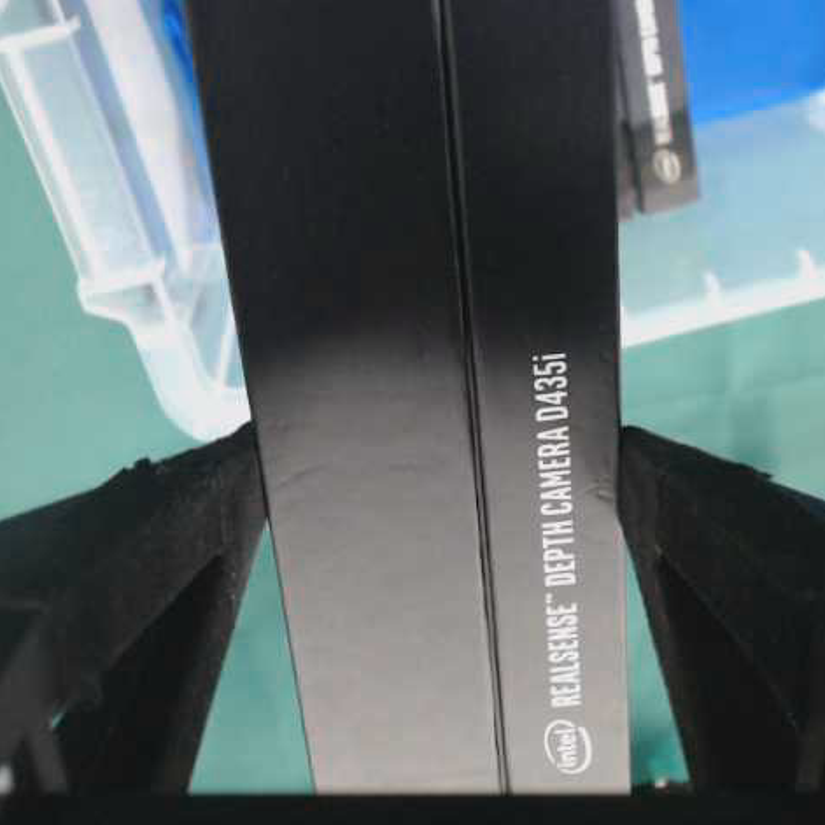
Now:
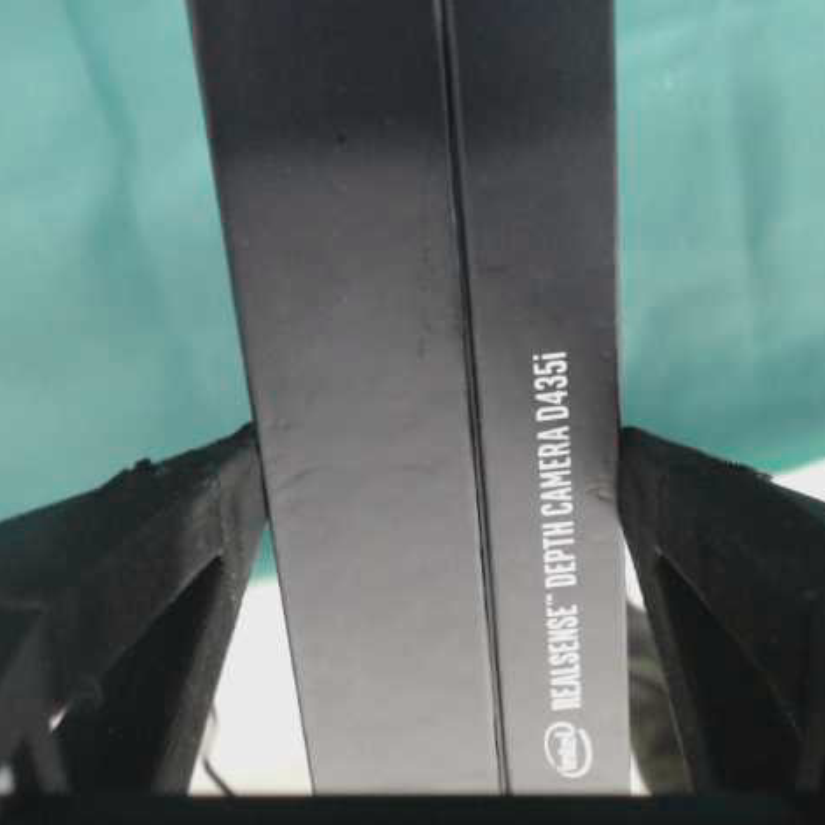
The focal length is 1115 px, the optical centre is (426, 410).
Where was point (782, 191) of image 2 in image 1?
hidden
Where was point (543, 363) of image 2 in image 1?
moved
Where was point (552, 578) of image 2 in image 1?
moved
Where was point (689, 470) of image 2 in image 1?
on the gripper
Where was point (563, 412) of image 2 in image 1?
moved
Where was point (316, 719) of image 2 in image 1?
moved
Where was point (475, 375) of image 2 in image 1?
moved
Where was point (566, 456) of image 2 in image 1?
moved
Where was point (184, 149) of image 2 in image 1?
hidden
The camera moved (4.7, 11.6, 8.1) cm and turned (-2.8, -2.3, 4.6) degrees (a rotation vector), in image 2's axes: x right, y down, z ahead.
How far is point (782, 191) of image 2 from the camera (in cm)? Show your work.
In image 1: hidden, so can't triangulate
Depth ≈ 50.4 cm
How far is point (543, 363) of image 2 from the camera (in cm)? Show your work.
In image 1: it moved, so can't triangulate
Depth ≈ 15.2 cm
